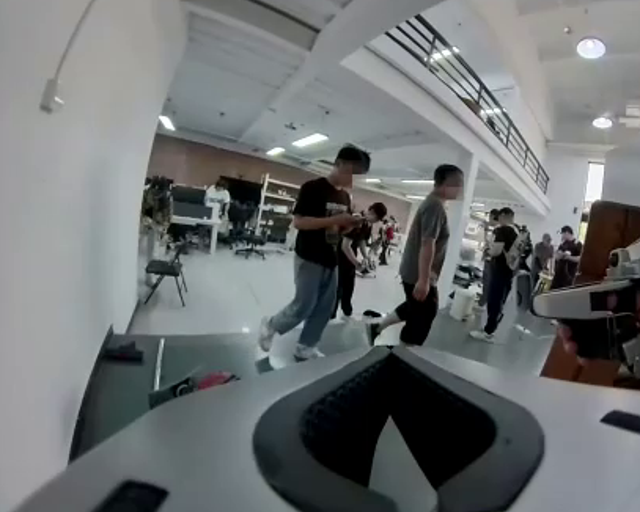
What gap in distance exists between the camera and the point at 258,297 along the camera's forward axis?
3.54 m

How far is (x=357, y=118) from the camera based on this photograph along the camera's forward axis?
11.017 ft

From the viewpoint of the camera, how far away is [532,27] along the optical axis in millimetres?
2258

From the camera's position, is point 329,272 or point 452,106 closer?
point 329,272

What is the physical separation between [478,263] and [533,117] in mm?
4649

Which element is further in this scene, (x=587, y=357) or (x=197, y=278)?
(x=197, y=278)

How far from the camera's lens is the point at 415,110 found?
2.11 meters

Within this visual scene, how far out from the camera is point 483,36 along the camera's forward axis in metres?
2.63

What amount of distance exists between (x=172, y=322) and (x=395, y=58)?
3456mm

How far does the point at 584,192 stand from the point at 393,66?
288.05 inches

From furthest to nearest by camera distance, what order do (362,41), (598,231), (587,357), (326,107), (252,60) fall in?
1. (326,107)
2. (252,60)
3. (362,41)
4. (598,231)
5. (587,357)

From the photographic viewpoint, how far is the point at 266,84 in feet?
9.28

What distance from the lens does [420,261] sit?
144.3 cm

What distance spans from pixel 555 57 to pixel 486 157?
394.2cm

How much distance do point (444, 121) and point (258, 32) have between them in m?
2.20

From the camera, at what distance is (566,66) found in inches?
100.46

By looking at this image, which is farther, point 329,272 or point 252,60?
point 252,60

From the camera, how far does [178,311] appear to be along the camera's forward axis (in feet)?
8.88

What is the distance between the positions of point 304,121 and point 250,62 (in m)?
1.76

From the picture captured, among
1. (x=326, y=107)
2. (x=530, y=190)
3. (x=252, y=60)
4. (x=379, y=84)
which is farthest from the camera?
(x=530, y=190)

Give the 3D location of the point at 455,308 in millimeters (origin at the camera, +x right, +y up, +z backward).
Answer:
(1845, -787, -2956)

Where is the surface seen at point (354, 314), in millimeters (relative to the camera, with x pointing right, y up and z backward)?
(448, -805, -3204)

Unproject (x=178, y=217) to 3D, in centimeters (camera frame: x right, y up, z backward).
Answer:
(-256.6, 63.5, -419.4)
